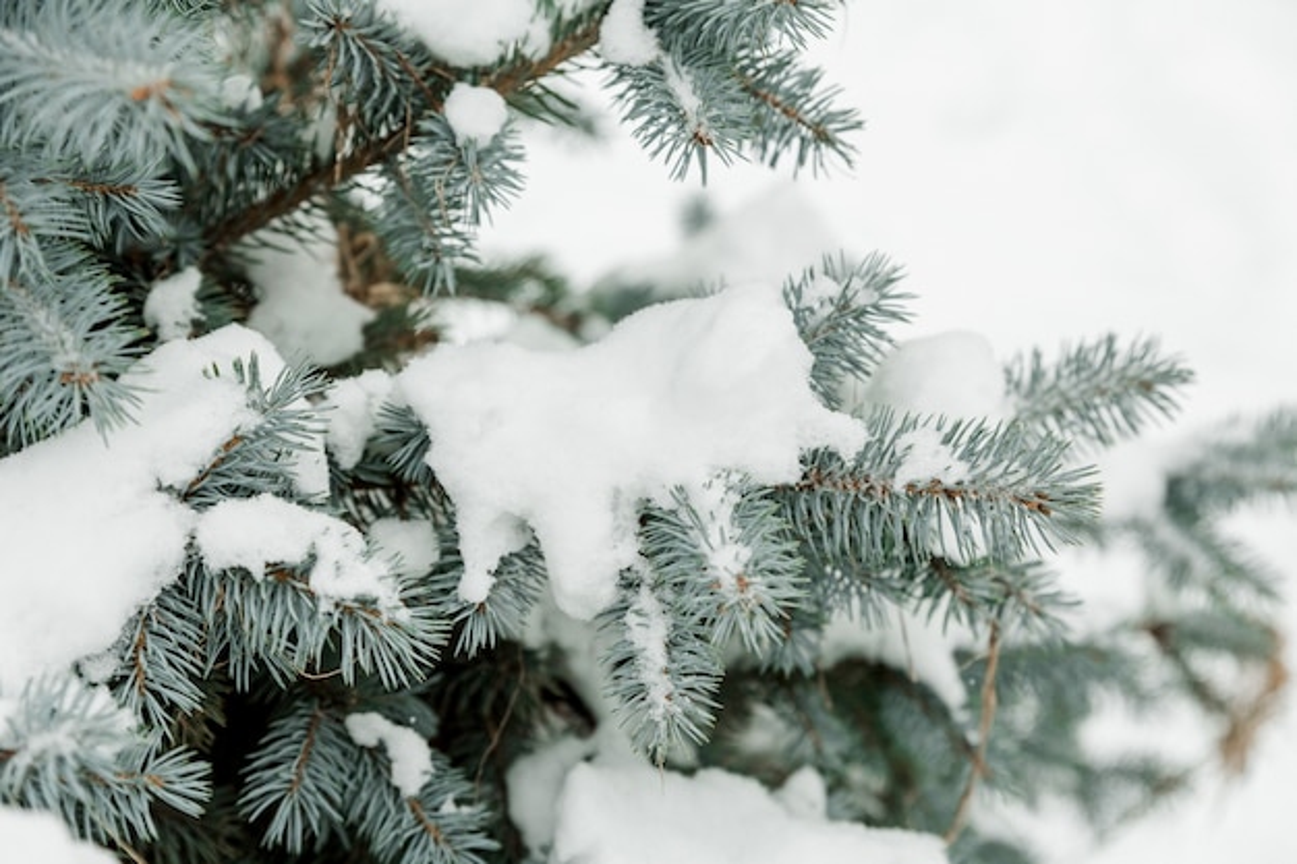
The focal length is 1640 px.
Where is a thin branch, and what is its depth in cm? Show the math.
Position in the image: (382, 146)
Edge pixels: (204, 257), (597, 30)
Size in pixels = sqrt((597 - 204)^2 + (257 - 30)^2) = 454 px
Real size: about 16.8 cm
Depth = focal length * real size / size in pixels = 1640 * 16.8 / 454 = 60.7 cm
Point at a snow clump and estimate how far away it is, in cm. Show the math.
Position in the image: (614, 432)
Edge pixels: (444, 485), (809, 369)
Size in pixels = sqrt((809 - 444)^2 + (485 - 369)^2) = 383 px
Real size: about 12.4 cm
Depth = focal length * real size / size in pixels = 1640 * 12.4 / 383 = 53.1 cm
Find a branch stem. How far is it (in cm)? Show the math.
Position in the image: (981, 736)
Edge pixels: (952, 844), (999, 624)
Size in pixels = sqrt((999 - 952)^2 + (844 - 624)^2) = 225 px
Real size: about 8.2 cm
Depth = focal length * real size / size in pixels = 1640 * 8.2 / 225 = 59.8 cm
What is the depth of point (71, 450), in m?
0.50
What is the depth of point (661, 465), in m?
0.53
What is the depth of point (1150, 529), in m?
0.76
